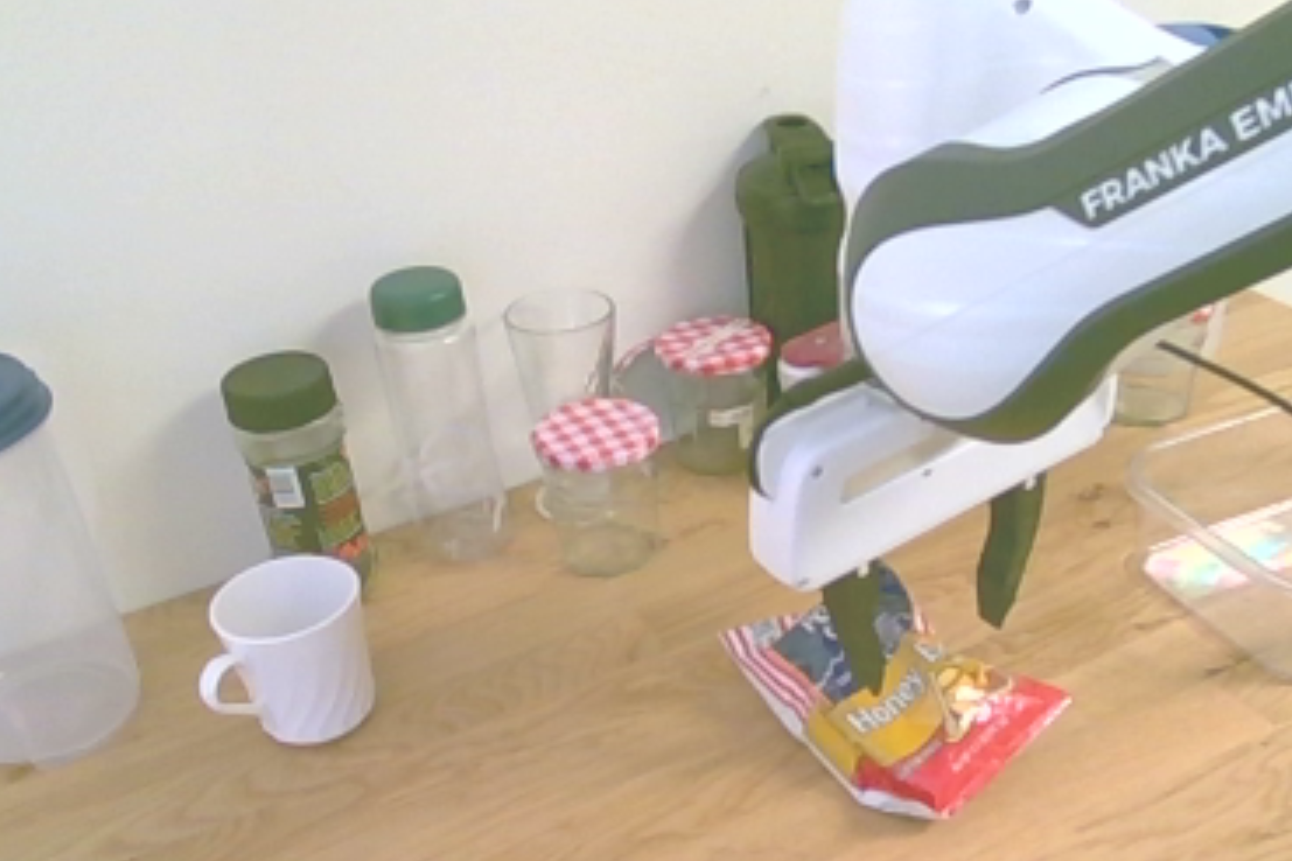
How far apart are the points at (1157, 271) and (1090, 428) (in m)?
0.297
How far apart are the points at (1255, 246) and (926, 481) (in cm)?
26.8
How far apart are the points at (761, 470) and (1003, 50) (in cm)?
18.7
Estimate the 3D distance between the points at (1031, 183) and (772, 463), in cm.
20.8
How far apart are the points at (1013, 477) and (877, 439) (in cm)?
10.2
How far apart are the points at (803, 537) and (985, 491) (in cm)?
10.9
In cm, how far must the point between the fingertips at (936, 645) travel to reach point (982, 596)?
4.0
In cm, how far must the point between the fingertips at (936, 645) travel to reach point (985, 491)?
10.6
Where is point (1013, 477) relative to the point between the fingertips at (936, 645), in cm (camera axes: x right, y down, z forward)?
2.5, -8.1, -6.8
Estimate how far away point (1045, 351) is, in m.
0.421
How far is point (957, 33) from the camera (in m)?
0.489
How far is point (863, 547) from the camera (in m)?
0.628
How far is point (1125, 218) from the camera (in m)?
0.385
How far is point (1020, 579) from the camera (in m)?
0.724
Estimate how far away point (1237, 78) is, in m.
0.350
